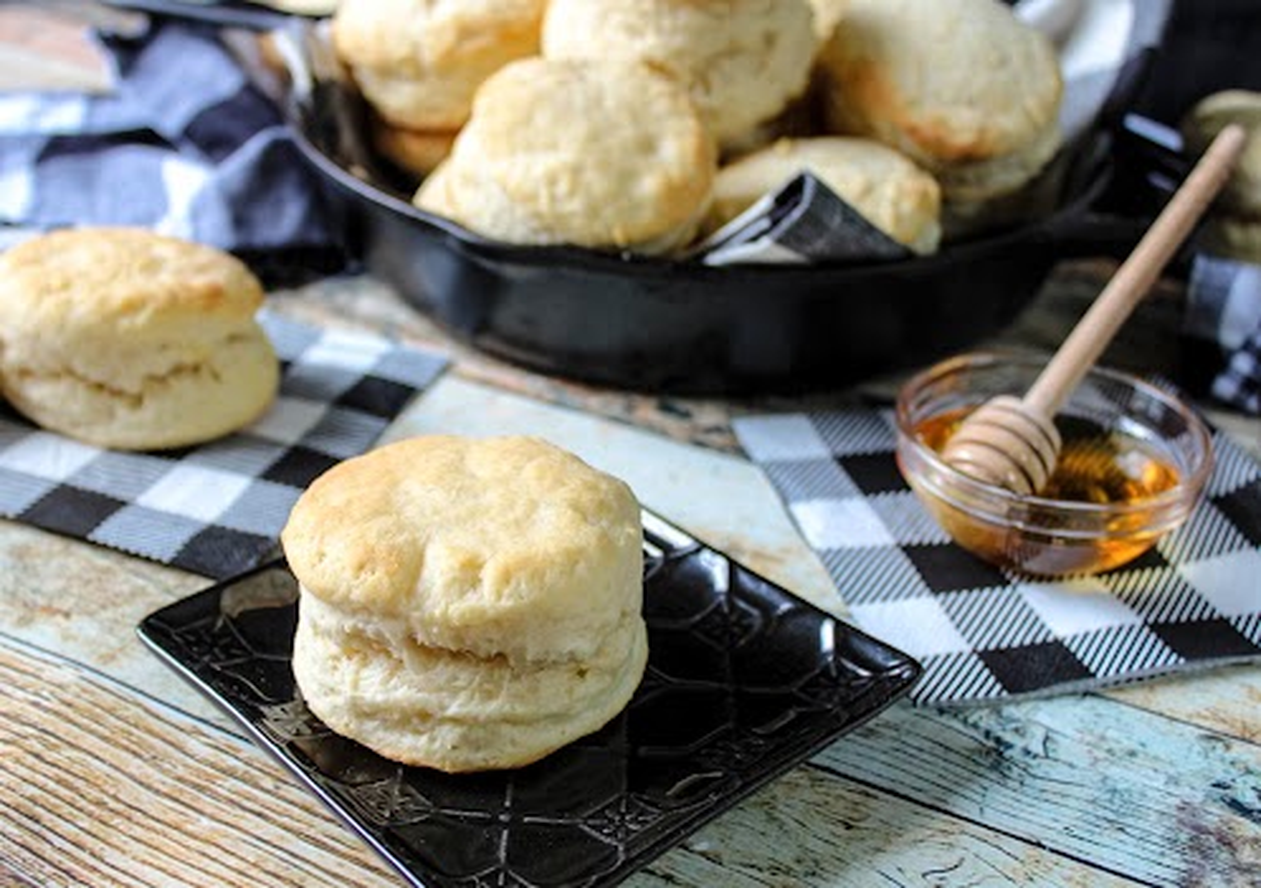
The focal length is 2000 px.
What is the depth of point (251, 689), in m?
0.43
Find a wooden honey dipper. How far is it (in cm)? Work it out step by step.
Location: (1029, 418)
Edges: (978, 479), (1242, 130)
Size in the image = sqrt((1242 - 978)^2 + (479 - 130)^2) = 438 px
Physical size: about 11.3 cm
Distance = focal length * physical size / size in the image = 2000 * 11.3 / 438 = 51.6 cm
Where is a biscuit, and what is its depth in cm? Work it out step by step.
Location: (467, 600)
Edges: (302, 595), (641, 605)
Size in the image = sqrt((641 - 302)^2 + (605 - 595)^2) = 339 px
Physical size: about 7.1 cm
Distance = focal length * physical size / size in the image = 2000 * 7.1 / 339 = 41.9 cm
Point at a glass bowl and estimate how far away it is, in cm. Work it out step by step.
Location: (1092, 476)
Edges: (897, 444), (1204, 487)
Size in the image = sqrt((1204 - 897)^2 + (487 - 444)^2) = 310 px
Physical size: about 8.2 cm
Distance = focal length * physical size / size in the image = 2000 * 8.2 / 310 = 52.9 cm
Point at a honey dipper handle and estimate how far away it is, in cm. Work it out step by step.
Location: (1135, 274)
Edges: (1036, 411), (1242, 127)
Size in the image = sqrt((1242 - 1036)^2 + (411 - 127)^2) = 351 px
Physical size: about 9.4 cm
Distance = focal length * physical size / size in the image = 2000 * 9.4 / 351 = 53.6 cm
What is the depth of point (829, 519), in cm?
53.0
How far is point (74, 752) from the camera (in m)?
0.44
